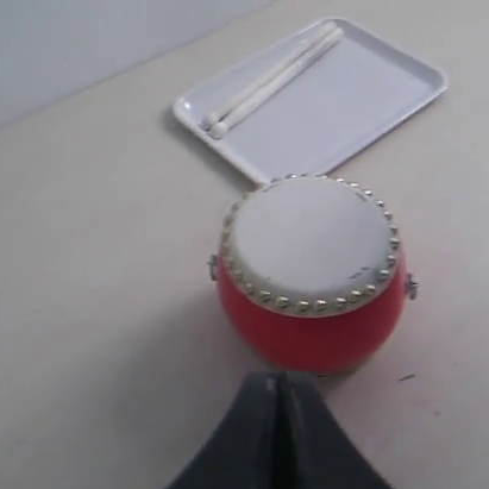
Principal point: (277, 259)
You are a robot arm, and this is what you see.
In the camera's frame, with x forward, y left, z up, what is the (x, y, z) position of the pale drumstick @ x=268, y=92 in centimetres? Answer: (63.1, 1.0, 18.0)
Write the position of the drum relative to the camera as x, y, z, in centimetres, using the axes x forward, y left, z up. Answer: (36.7, -2.4, -1.5)
